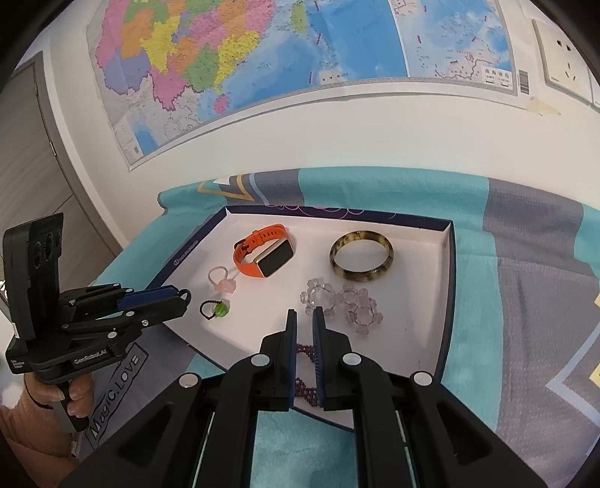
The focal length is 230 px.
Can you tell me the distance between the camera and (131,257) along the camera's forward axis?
37.6 cm

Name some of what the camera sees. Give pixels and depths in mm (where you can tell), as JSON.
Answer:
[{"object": "dark red bead bracelet", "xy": [306, 388]}, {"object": "pink ring", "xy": [221, 280]}, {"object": "map", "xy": [262, 67], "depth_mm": 225}, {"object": "green stone", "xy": [218, 310], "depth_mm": 206}, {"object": "mottled bangle", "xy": [360, 260]}, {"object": "white-lined tray", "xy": [423, 338], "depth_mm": 144}]

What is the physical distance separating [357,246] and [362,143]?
0.136m

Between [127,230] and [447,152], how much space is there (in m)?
1.363

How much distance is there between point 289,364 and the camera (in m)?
0.077

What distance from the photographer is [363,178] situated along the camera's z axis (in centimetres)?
26.8

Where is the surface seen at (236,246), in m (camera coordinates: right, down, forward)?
(-0.076, -0.015, 0.257)

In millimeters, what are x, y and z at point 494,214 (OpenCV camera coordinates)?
(232, -54, 201)

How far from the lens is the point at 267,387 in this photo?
0.221 feet

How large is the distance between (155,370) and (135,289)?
173 millimetres

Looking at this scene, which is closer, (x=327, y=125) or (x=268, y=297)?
(x=268, y=297)

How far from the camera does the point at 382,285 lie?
0.188 meters

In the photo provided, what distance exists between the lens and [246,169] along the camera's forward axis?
36.7cm

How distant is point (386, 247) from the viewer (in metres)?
0.213

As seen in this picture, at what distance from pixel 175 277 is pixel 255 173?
8.13 inches

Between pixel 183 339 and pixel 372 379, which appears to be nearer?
pixel 372 379

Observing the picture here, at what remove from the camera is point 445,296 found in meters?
0.153

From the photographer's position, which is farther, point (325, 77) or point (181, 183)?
point (181, 183)
